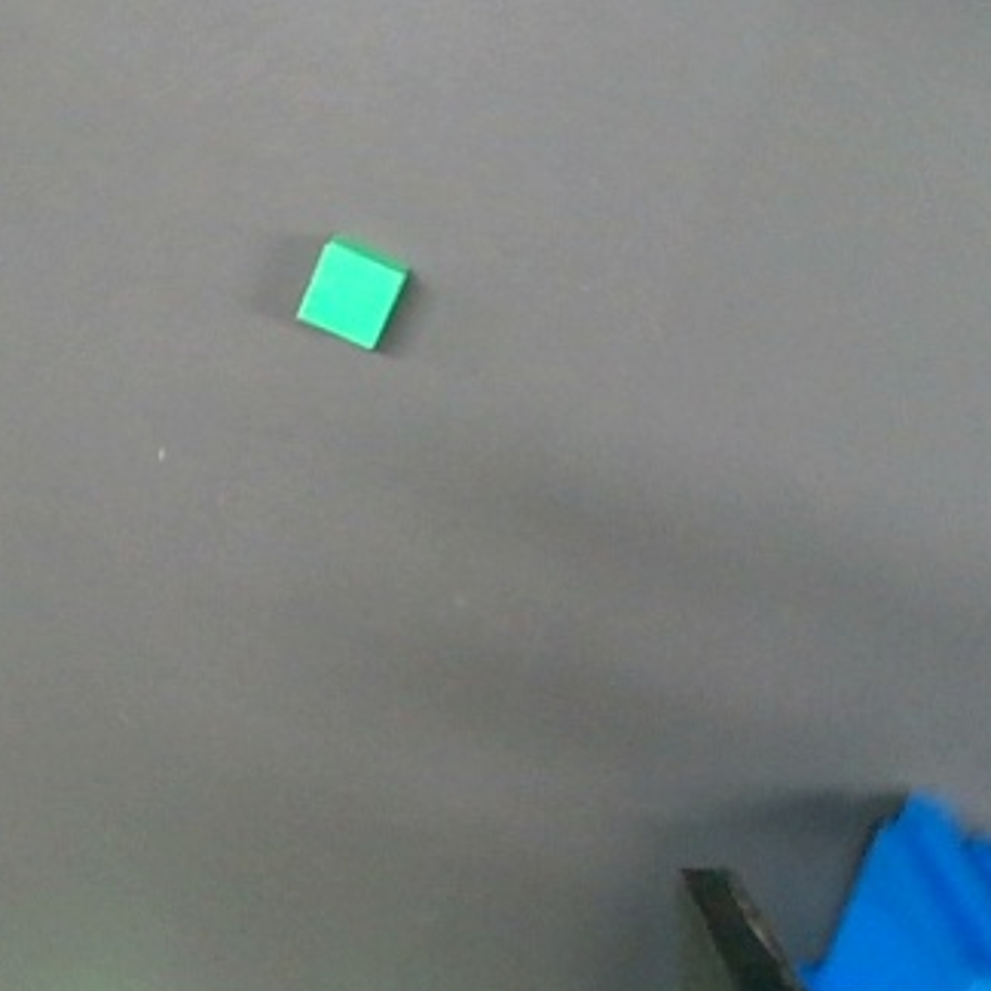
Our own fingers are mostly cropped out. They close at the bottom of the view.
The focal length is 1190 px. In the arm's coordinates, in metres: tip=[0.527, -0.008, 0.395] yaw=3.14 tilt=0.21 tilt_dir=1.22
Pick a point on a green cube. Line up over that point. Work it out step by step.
Green cube: at (353, 289)
Going straight down, the gripper lands at: (445, 393)
Gap right in the picture ~ -0.038 m
Gap up in the picture ~ 0.052 m
Picture right, in the arm's axes = (cos(yaw), sin(yaw)) = (cos(3.14), sin(3.14)) = (-1.000, 0.002)
Picture up, in the arm's axes = (-sin(yaw), cos(yaw)) = (-0.002, -1.000)
Move = gap right * picture right + gap up * picture up = -0.038 * (-1.000, 0.002) + 0.052 * (-0.002, -1.000) = (0.038, -0.052) m
Target = tip + move = (0.527, -0.008) + (0.038, -0.052) = (0.565, -0.060) m
Distance to move = sqrt(0.038**2 + (-0.052)**2) = 0.064 m
Lined up before the move (within 0.02 m)? 0.064 >= 0.02, so no
